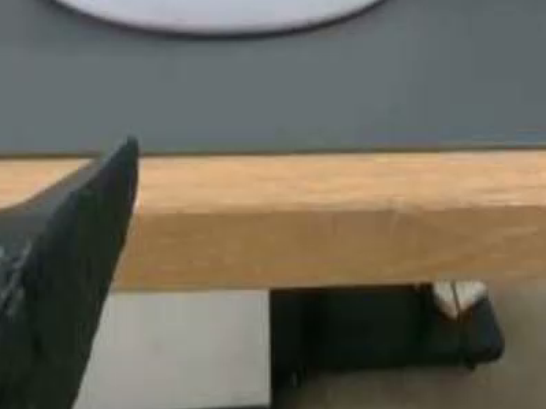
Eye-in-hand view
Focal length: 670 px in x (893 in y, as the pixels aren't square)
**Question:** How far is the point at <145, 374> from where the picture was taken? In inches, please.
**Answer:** ~44.9 inches

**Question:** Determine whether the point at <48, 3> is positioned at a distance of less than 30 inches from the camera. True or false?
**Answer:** true

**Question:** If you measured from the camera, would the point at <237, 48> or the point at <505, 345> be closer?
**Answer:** the point at <237, 48>

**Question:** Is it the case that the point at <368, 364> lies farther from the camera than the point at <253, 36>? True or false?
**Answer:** true

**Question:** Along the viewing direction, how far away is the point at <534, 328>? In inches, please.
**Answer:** ~54.0 inches

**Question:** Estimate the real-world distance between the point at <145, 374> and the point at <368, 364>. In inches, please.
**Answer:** ~16.6 inches

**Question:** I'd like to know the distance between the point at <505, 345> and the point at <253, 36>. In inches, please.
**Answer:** ~46.8 inches

